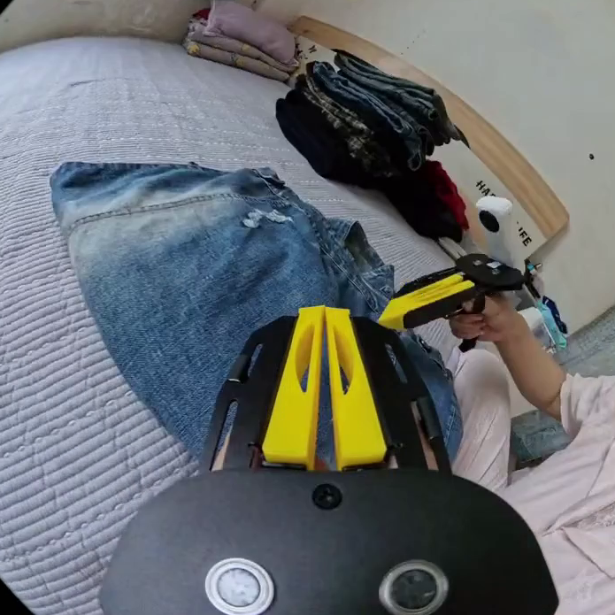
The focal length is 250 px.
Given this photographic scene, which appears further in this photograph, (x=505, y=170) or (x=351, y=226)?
(x=505, y=170)

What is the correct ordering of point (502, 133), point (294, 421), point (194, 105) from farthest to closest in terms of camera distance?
point (502, 133), point (194, 105), point (294, 421)

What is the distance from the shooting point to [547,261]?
0.815 metres

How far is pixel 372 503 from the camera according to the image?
0.143 feet

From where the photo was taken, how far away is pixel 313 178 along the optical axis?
22.52 inches

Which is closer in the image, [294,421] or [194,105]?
[294,421]

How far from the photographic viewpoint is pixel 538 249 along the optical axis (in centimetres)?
82.8

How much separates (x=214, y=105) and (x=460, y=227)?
0.980 m

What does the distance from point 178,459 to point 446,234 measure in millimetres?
1017

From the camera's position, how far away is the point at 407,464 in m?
0.056

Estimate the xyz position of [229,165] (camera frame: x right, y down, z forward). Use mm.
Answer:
(-154, -268, 421)

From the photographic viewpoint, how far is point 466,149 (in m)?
0.842

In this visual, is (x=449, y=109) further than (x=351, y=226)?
Yes

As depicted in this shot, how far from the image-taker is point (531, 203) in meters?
0.751

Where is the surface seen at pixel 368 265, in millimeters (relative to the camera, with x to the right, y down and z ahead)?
(101, -71, 402)

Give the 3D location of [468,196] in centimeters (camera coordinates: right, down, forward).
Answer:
(71.3, -50.2, 90.0)

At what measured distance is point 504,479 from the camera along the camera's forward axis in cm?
31.9

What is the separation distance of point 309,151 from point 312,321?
26.09 inches

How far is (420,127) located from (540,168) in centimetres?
79.7

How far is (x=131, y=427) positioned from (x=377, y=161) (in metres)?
0.777

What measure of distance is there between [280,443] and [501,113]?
142.8 centimetres

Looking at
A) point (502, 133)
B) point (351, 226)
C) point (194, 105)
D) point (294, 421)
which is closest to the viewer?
point (294, 421)

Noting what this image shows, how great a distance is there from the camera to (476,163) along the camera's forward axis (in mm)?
837
